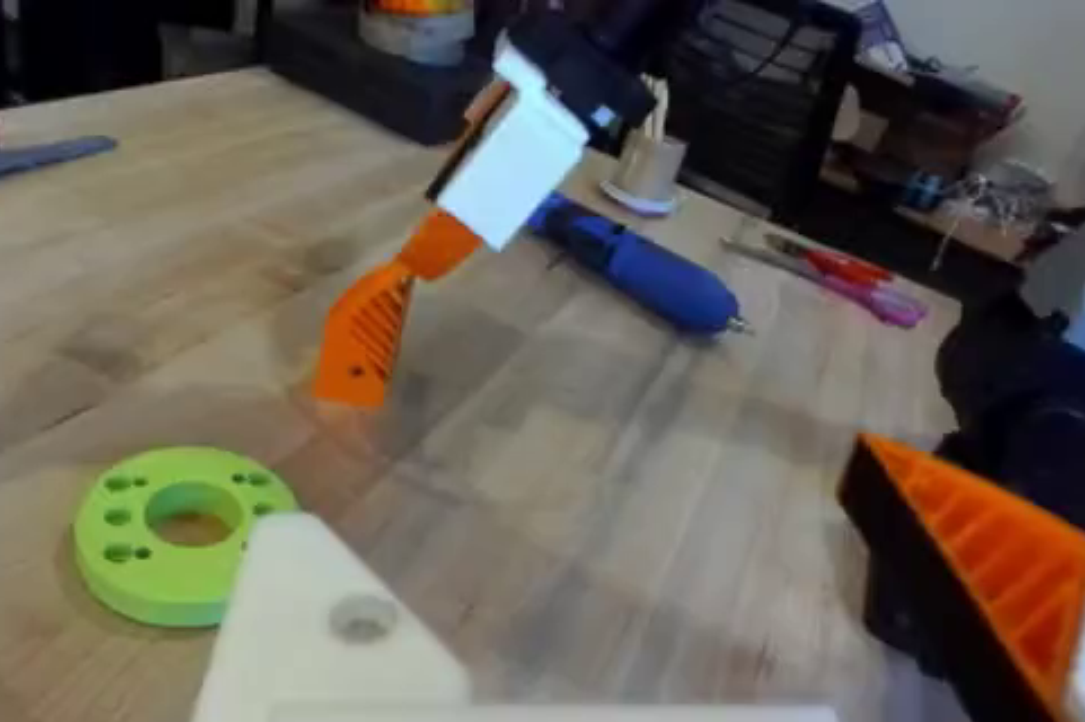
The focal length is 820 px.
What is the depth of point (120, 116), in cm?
69.5
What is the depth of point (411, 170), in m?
0.767
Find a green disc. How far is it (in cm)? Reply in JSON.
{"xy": [161, 583], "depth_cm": 31.1}
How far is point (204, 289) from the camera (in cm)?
51.3
